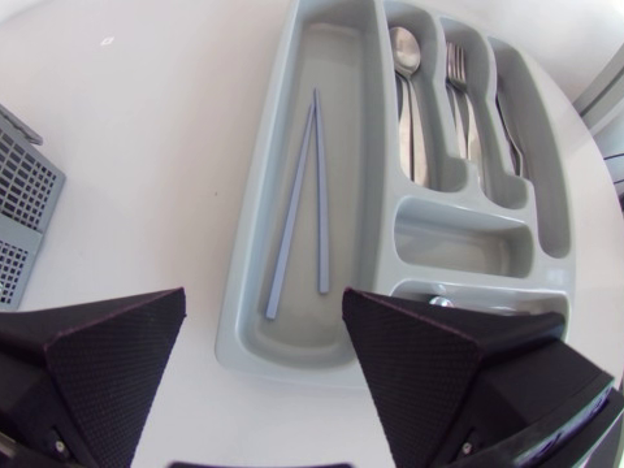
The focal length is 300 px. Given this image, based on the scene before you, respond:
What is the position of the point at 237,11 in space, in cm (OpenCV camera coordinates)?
(-8.3, -28.1, 28.6)

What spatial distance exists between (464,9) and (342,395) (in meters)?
0.591

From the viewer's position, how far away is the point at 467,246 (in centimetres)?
20.8

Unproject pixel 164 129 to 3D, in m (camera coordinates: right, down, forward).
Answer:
(-0.128, -0.093, 0.226)

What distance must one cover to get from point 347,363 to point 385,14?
29.4 cm

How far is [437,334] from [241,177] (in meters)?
0.191

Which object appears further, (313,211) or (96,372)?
(313,211)

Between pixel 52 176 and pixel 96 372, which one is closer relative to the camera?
pixel 96 372

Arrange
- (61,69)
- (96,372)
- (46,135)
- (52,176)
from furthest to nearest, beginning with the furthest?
(61,69) → (46,135) → (52,176) → (96,372)

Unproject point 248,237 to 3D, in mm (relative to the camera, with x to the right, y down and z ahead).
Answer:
(-35, 2, 163)

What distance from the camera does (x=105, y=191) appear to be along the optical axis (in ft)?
0.667

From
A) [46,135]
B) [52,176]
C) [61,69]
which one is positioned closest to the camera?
[52,176]

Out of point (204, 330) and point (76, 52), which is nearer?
point (204, 330)

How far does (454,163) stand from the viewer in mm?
205

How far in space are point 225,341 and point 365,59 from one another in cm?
27.2

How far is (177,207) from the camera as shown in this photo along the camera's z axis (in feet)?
0.678

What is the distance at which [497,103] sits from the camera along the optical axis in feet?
0.880

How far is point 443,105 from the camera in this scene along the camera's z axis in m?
0.234

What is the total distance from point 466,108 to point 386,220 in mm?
185

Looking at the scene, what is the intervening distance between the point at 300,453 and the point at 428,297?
14.0cm

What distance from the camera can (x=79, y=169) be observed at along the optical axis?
206 mm

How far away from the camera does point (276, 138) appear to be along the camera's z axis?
0.186 metres

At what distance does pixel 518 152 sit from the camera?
0.251 metres
